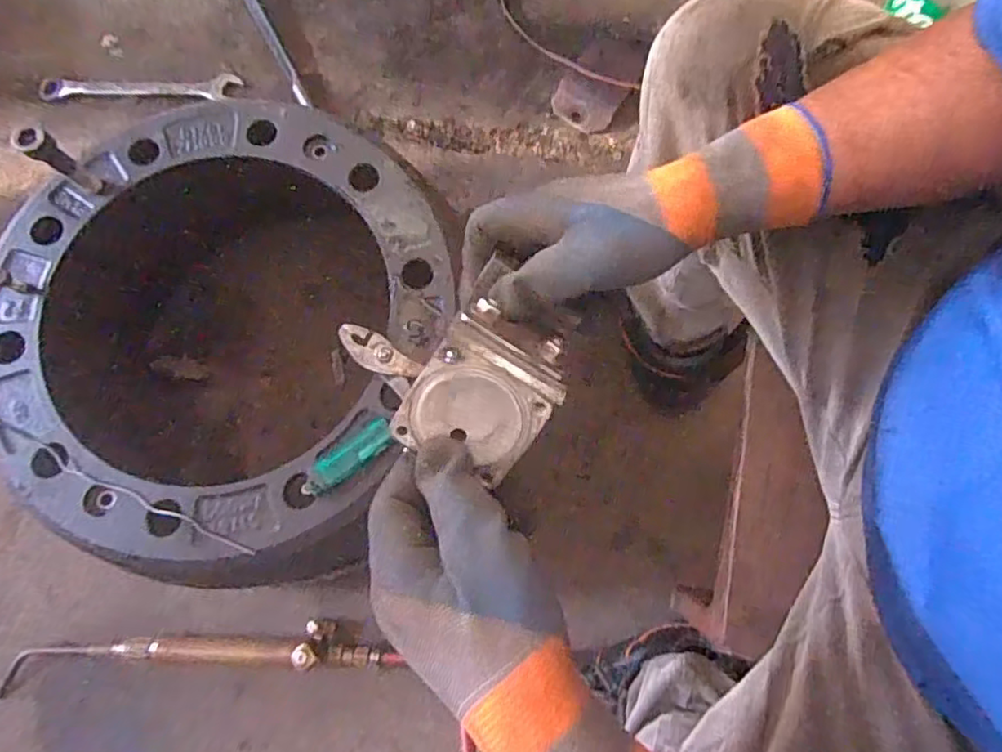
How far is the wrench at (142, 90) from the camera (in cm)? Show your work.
Opposite edges: (38, 93), (245, 86)
Physical size parallel to the image plane: about 27.8 cm
Size in pixels = sqrt((245 - 38)^2 + (93 - 86)^2) = 207 px
Focal length: about 630 px
Depth = focal length * physical size / size in pixels = 630 * 27.8 / 207 = 84.6 cm
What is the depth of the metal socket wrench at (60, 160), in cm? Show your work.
Opposite edges: (15, 131), (113, 190)
Physical size parallel to the image plane: about 9.2 cm
Size in pixels = sqrt((113 - 15)^2 + (190 - 131)^2) = 114 px
Depth = focal length * physical size / size in pixels = 630 * 9.2 / 114 = 50.8 cm
